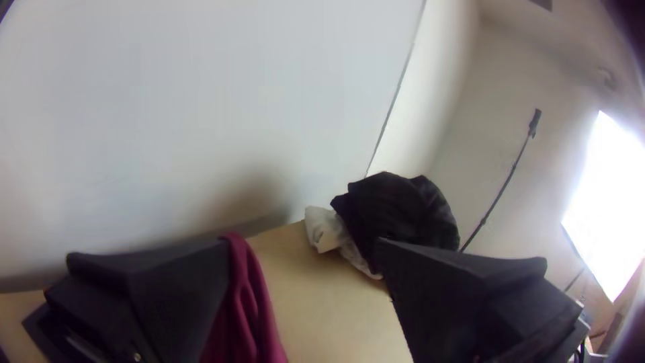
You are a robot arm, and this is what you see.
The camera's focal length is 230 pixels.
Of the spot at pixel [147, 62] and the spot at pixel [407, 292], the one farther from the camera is the spot at pixel [147, 62].
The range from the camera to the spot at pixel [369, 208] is 46.1 cm.
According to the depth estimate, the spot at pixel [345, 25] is 48.9 cm from the camera.
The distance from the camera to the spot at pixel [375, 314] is 40.6 cm.
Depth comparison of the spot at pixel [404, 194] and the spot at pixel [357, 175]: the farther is the spot at pixel [357, 175].
